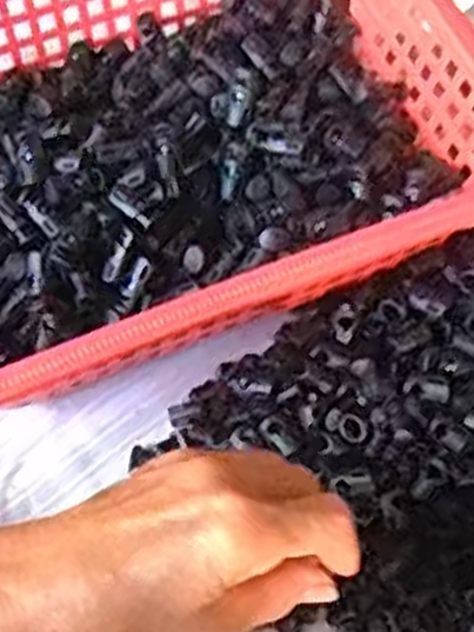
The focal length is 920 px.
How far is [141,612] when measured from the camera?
282 mm

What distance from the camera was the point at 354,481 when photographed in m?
0.408

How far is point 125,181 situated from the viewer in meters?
0.438

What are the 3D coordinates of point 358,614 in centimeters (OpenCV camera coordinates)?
(5.3, 12.9, 39.1)

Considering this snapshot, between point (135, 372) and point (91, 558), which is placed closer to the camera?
point (91, 558)

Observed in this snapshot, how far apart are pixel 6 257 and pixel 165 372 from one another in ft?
0.308

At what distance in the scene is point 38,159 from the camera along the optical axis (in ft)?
1.425

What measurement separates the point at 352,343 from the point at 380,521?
87 mm

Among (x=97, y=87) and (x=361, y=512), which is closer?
(x=361, y=512)

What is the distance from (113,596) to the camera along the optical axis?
11.05 inches

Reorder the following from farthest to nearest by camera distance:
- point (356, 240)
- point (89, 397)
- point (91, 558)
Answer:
point (89, 397)
point (356, 240)
point (91, 558)

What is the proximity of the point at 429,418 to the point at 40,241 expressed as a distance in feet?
0.640

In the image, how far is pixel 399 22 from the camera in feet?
1.588

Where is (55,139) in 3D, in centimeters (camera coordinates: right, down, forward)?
(-8.7, -8.3, 44.3)

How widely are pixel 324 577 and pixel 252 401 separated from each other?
0.122 metres

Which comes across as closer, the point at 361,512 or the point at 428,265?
the point at 361,512

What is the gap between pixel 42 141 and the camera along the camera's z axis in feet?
1.441

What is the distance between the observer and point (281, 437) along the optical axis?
0.420 meters

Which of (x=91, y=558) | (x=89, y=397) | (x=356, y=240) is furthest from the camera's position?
(x=89, y=397)

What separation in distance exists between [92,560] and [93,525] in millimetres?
12

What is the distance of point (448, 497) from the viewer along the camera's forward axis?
405 millimetres

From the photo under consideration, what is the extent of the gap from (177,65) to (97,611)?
29.5cm

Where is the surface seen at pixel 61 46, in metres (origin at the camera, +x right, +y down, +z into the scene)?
(-0.092, -0.139, 0.489)
